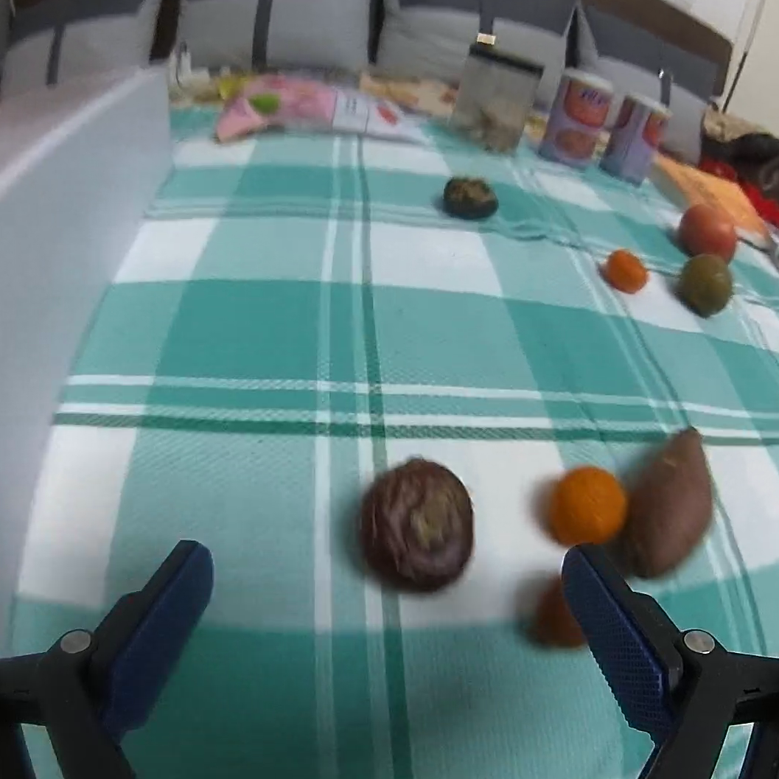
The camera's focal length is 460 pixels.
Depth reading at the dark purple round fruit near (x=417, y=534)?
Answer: 13.6 cm
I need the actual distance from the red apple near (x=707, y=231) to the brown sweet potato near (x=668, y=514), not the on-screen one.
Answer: 35.4 cm
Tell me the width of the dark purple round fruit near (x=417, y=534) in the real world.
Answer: 3.7 cm
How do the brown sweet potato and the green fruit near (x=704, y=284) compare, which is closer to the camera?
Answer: the brown sweet potato
